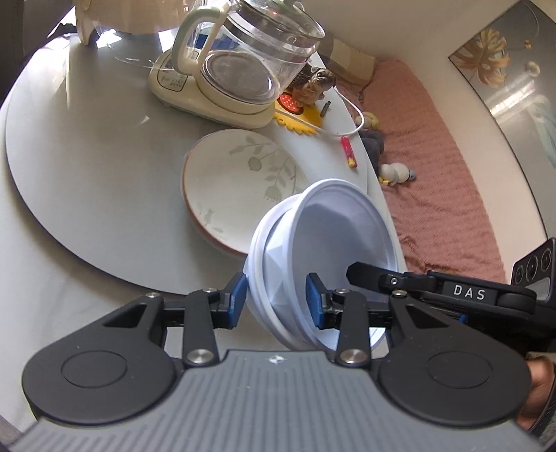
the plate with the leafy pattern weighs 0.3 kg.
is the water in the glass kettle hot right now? can't tell from a photo, since temperature doesn't show here.
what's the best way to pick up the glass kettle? hold it by the handle, keep it upright and don't knock the glass.
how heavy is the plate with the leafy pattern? 0.3 kg
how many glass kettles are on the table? just one
What's the depth of the white bowls near <323, 250> in this frame, in cm? Digits only. 19.5
